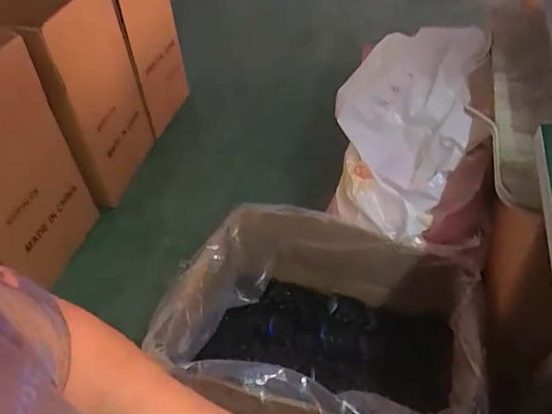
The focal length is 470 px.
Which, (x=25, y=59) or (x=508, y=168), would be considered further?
(x=25, y=59)

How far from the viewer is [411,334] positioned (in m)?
0.950

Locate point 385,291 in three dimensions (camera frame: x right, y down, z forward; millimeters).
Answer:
(237, 184, 1020)

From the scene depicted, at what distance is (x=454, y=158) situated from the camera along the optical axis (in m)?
0.873

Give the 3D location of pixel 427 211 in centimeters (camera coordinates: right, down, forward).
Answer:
(29.7, 0.8, 91.7)

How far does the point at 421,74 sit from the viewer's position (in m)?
0.961

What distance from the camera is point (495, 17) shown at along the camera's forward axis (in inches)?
36.68

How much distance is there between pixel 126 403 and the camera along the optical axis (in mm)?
303

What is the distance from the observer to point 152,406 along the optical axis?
1.008 ft

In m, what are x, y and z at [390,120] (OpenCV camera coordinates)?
(0.238, -0.181, 0.974)

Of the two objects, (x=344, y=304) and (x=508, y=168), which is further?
(x=344, y=304)

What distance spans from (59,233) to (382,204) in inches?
42.14

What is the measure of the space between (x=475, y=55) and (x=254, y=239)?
602 millimetres

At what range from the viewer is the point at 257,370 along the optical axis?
706 mm

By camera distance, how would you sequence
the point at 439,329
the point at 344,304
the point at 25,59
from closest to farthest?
1. the point at 439,329
2. the point at 344,304
3. the point at 25,59

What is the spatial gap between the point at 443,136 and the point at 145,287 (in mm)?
1063

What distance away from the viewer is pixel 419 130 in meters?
0.953

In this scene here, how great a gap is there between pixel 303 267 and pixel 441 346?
0.329 m

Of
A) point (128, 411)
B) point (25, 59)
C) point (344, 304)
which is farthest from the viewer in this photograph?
point (25, 59)

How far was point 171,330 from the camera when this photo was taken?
31.18 inches

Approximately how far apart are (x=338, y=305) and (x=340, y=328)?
0.057 metres

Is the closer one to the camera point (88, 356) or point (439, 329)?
point (88, 356)

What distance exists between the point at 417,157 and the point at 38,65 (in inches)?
39.39
